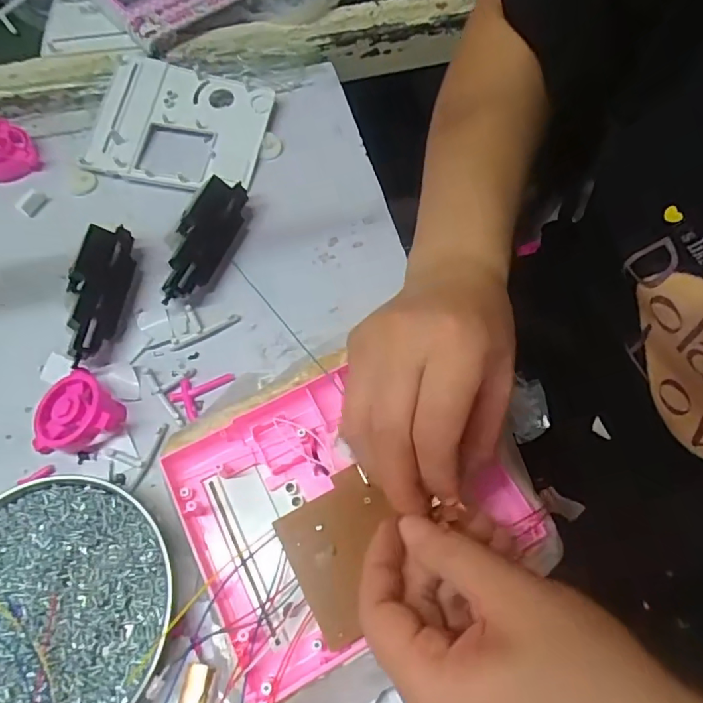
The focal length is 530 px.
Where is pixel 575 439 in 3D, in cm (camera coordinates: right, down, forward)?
(17.6, 6.9, 41.5)

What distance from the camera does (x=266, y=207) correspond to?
16.45 inches

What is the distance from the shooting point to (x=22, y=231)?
40.6 cm

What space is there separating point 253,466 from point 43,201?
11.33 inches

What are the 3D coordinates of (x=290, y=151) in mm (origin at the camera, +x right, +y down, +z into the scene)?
(-51, -167, 443)

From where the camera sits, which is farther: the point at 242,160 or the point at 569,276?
the point at 242,160

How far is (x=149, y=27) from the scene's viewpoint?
462 millimetres

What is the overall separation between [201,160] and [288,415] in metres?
0.243

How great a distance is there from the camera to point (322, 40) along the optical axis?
490 mm

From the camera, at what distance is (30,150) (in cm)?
42.9

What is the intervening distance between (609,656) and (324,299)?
269 millimetres

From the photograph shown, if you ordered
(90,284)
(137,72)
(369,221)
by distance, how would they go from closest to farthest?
1. (90,284)
2. (369,221)
3. (137,72)

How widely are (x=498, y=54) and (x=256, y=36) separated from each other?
26.2 centimetres

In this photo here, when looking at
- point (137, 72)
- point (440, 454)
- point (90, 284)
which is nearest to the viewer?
point (440, 454)

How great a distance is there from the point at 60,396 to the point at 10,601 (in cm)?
11.6

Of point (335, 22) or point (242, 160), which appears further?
point (335, 22)

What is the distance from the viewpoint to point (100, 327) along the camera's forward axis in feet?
1.180

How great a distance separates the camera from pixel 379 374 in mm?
230

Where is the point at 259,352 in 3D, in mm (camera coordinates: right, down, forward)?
(-63, 1, 365)

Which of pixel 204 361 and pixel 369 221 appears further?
pixel 369 221

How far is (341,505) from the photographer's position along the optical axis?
0.281 meters

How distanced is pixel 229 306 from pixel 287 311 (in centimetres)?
4.2

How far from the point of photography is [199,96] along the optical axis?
454 mm
